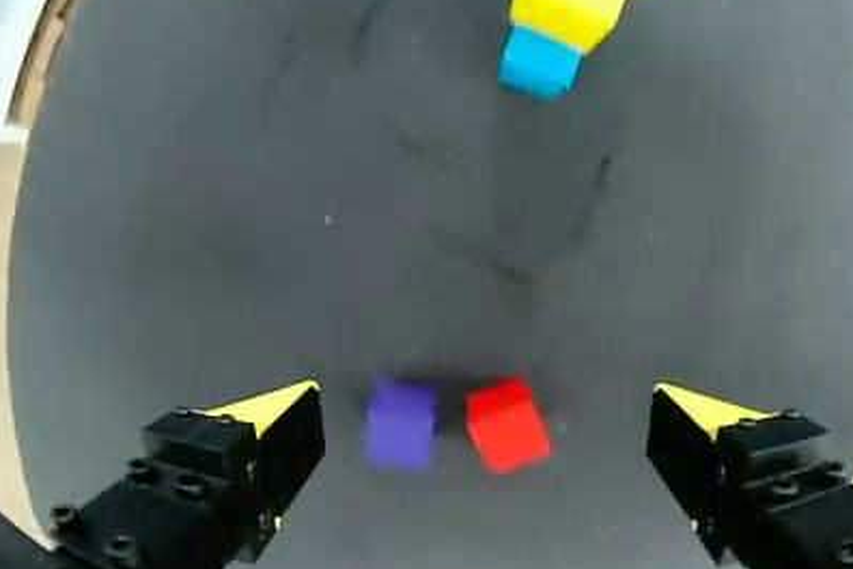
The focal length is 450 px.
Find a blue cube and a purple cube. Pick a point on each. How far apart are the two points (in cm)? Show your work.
Blue cube: at (537, 63), depth: about 17.4 cm
Purple cube: at (403, 408), depth: about 19.1 cm
Offset in the image plane: about 15.9 cm
Depth offset = 19.1 - 17.4 = 1.7 cm
Distance = sqrt(offset in the image plane^2 + depth offset^2) = sqrt(15.9^2 + 1.7^2) = 16.0 cm
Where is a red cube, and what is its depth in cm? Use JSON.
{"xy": [509, 432], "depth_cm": 18.6}
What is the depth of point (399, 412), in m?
0.186
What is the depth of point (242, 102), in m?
0.196
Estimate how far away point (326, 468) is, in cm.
21.4
